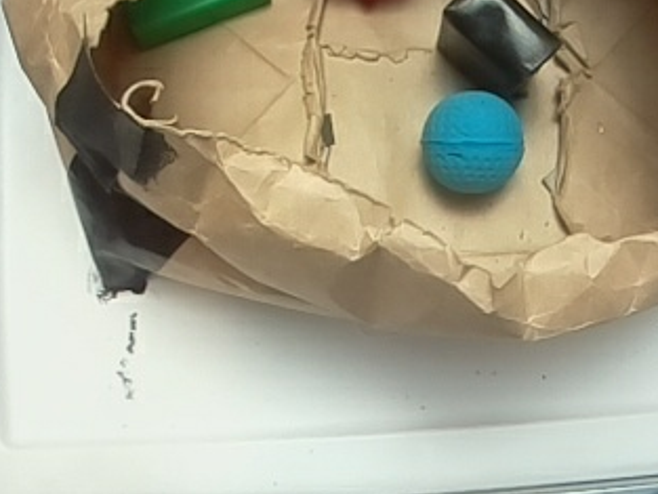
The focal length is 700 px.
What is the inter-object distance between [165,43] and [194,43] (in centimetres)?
1.3

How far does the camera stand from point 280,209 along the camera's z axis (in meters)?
0.179

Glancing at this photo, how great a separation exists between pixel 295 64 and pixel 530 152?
0.357ft

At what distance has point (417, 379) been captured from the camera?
11.34 inches

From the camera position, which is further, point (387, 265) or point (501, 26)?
point (501, 26)

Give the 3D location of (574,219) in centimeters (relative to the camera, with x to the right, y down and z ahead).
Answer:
(10.4, -1.2, 29.4)

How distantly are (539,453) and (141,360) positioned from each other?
172 millimetres

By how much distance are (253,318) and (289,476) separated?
0.222 ft

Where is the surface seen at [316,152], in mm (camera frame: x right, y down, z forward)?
(-5, -40, 299)

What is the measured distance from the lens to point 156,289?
0.297m

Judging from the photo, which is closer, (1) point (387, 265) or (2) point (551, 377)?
(1) point (387, 265)

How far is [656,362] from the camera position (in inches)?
11.34

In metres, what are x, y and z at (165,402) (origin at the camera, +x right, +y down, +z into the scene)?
(-0.069, 0.065, 0.288)

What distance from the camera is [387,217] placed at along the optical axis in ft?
0.581

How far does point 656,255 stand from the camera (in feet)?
0.601

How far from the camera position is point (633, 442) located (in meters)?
0.282

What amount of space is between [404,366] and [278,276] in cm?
11.1

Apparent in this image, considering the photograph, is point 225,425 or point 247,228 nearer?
point 247,228

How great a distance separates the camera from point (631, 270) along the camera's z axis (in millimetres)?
183

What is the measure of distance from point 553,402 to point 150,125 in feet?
0.663

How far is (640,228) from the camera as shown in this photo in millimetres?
291
